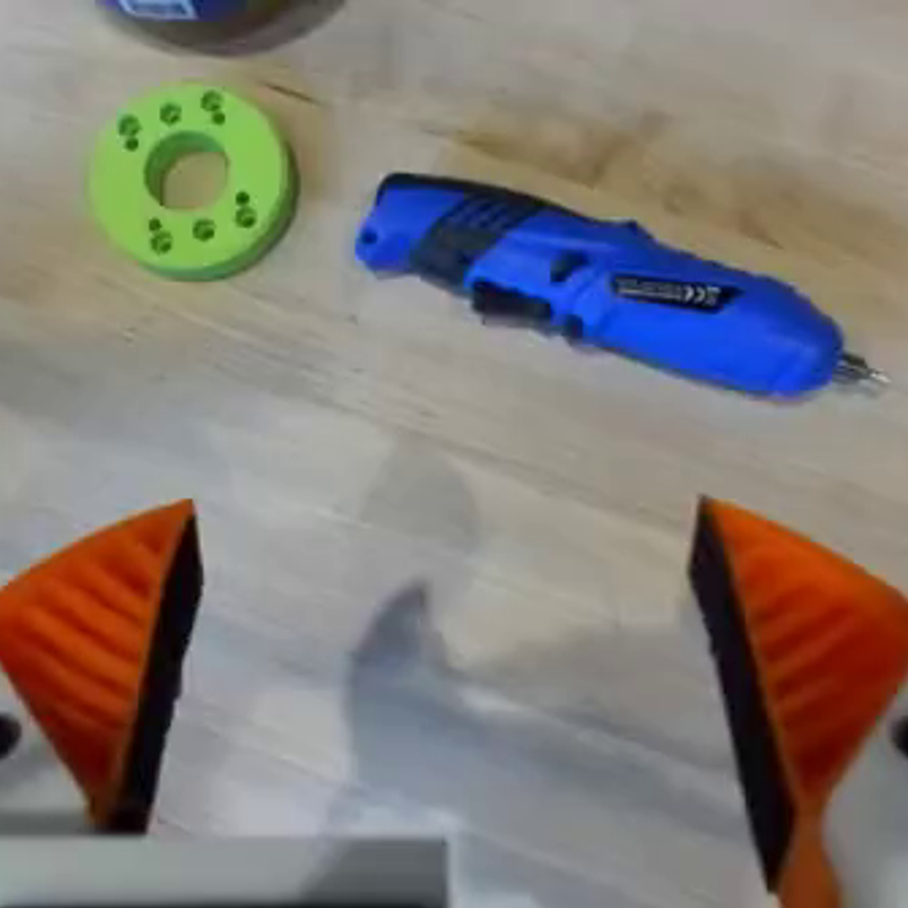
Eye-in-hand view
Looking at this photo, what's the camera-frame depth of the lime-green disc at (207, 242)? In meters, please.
The depth is 0.433 m.

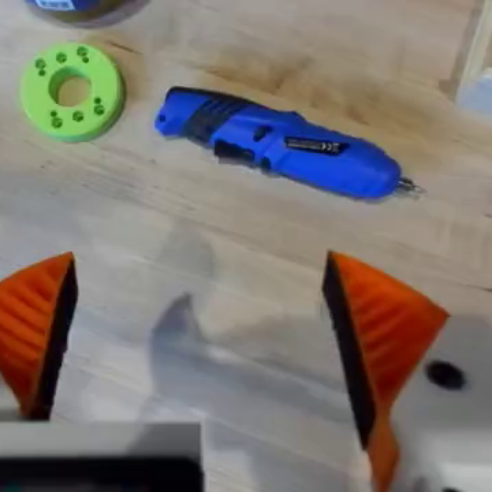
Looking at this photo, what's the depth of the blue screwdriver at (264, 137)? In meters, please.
The depth is 0.404 m.

